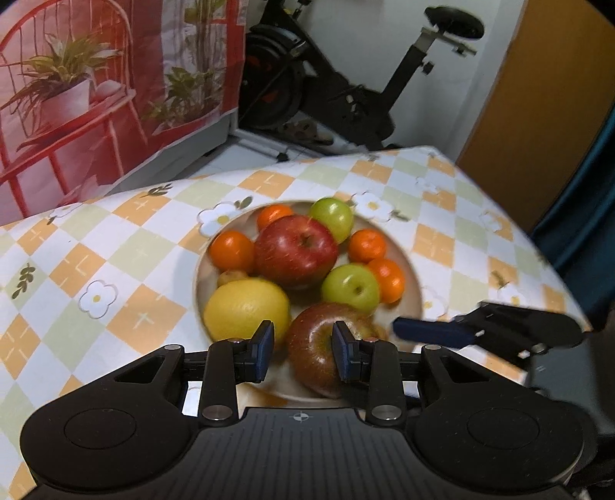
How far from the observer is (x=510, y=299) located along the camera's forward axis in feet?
0.944

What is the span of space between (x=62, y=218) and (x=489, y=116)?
2.957ft

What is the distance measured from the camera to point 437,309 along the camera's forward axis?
26.8cm

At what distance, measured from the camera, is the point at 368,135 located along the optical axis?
42.27 inches

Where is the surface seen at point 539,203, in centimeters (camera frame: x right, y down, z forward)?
(69.1, -16.5, 61.2)

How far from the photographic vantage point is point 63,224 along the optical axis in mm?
267

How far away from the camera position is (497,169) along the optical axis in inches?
25.04

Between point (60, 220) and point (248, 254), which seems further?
point (60, 220)

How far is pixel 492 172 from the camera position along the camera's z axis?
65.0 centimetres

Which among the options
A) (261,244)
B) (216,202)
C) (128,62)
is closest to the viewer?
(261,244)

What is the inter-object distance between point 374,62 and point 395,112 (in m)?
0.266

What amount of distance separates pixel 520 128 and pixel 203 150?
1.135m

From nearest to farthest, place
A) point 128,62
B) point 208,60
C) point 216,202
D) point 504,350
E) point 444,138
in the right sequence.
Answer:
point 504,350
point 216,202
point 128,62
point 208,60
point 444,138

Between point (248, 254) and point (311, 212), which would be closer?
point (248, 254)

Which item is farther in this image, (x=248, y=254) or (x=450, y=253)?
(x=450, y=253)

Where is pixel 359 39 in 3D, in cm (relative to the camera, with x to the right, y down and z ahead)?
(25.6, -99.2, 99.7)

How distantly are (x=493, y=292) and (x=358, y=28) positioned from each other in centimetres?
126.3

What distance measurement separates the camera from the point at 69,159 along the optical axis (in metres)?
0.526

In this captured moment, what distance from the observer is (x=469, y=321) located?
0.166 metres

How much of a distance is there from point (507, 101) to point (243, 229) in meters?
0.719

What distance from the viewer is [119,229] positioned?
0.277 meters

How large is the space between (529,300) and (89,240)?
548 millimetres

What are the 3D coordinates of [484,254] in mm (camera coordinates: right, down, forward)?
(243, -9, 330)
